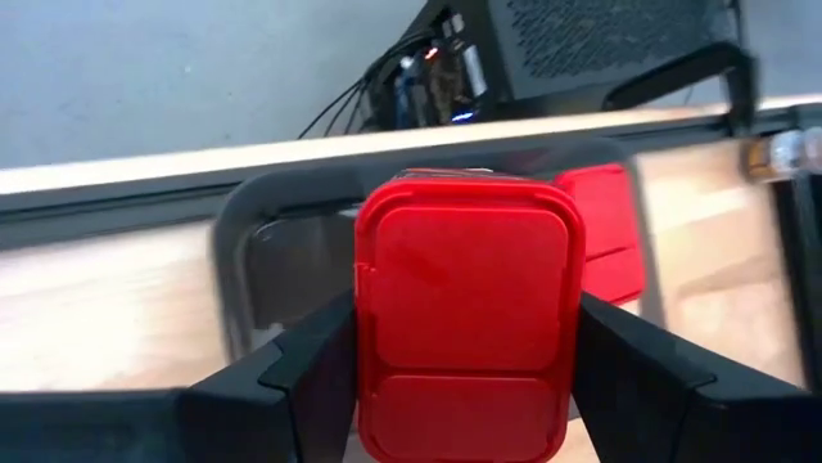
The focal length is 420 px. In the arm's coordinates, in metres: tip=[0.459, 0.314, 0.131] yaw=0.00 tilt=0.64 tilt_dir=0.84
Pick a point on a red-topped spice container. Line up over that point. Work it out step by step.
Red-topped spice container: pixel (465, 322)
Where the gripper would land: (452, 308)
Gap right in the picture ≈ -0.012 m (measured in the arm's xy plane; from this camera angle, the point appears right of the landing spot)
Gap up in the picture ≈ -0.001 m
Picture right, in the arm's axes = (cos(yaw), sin(yaw)) = (cos(0.00), sin(0.00)) = (1.000, 0.000)
Picture up, in the arm's axes = (-sin(yaw), cos(yaw)) = (0.000, 1.000)
Move = gap right × picture right + gap up × picture up = -0.012 × (1.000, 0.000) + (-0.001) × (0.000, 1.000) = (-0.012, -0.001) m
Target = tip + move = (0.459, 0.314) + (-0.012, -0.001) = (0.447, 0.313) m
Distance to move = √((-0.012)² + (-0.001)²) = 0.012 m
Lined up before moving (within 0.02 m)? 0.012 < 0.02, so yes
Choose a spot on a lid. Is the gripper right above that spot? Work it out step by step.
Lid: pixel (365, 337)
Where the gripper would land: (452, 308)
Gap right in the picture ≈ -0.029 m
Gap up in the picture ≈ -0.004 m
Picture right, in the arm's axes = (cos(yaw), sin(yaw)) = (cos(0.00), sin(0.00)) = (1.000, 0.000)
Picture up, in the arm's axes = (-sin(yaw), cos(yaw)) = (0.000, 1.000)
Move = gap right × picture right + gap up × picture up = -0.029 × (1.000, 0.000) + (-0.004) × (0.000, 1.000) = (-0.029, -0.004) m
Target = tip + move = (0.459, 0.314) + (-0.029, -0.004) = (0.430, 0.310) m
Distance to move = √((-0.029)² + (-0.004)²) = 0.029 m
Lined up (within 0.02 m)? 0.029 ≥ 0.02, so no
